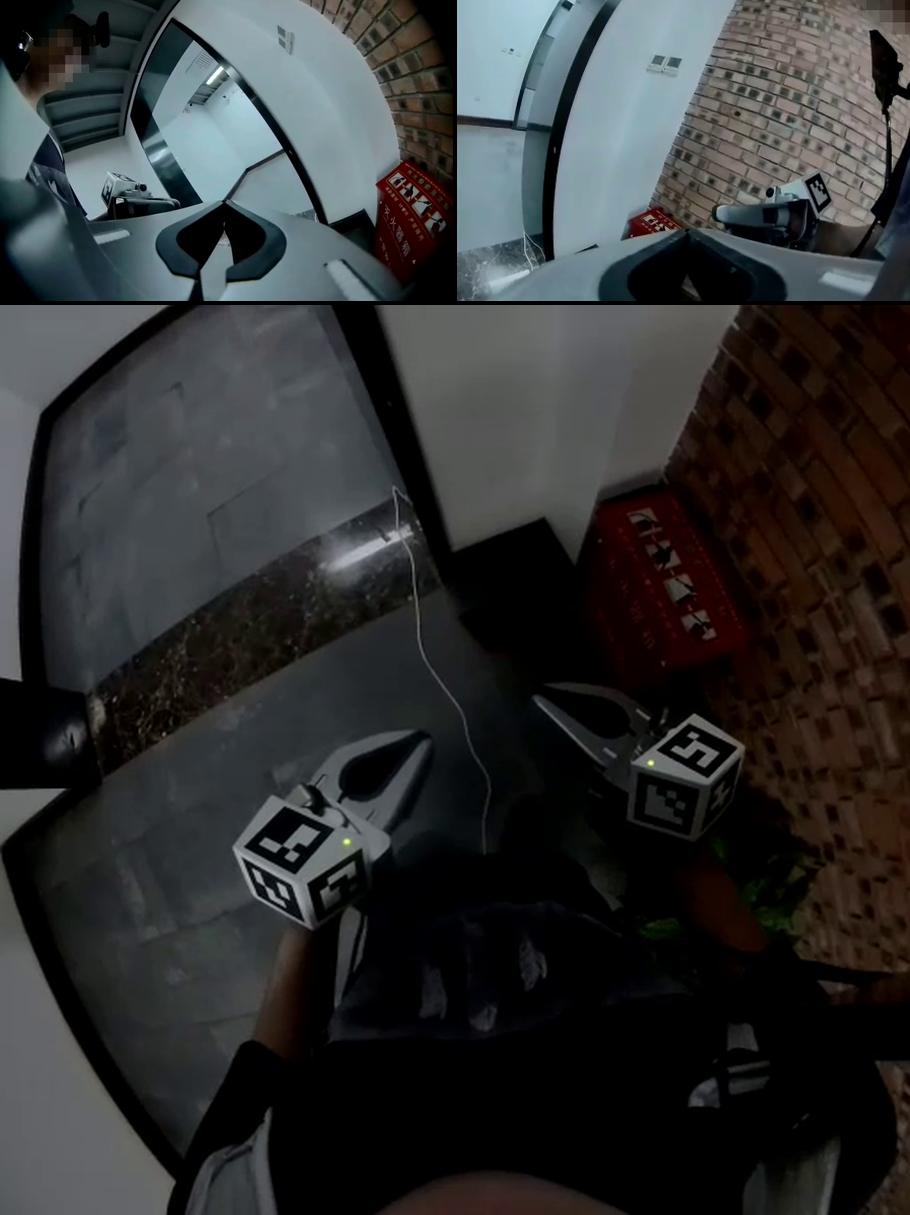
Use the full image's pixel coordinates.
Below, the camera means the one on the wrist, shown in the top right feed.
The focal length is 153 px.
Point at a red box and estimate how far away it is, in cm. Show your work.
Location: (656, 222)
Endpoints: (627, 225), (672, 217)
Span in the image = sqrt((672 - 627)^2 + (225 - 217)^2) = 46 px
Actual span: about 23.9 cm
Distance from the camera = focal length * actual span / span in the image = 153 * 23.9 / 46 = 79.5 cm
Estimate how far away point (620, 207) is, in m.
0.776
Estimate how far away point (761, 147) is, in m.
0.673
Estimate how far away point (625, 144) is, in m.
0.751
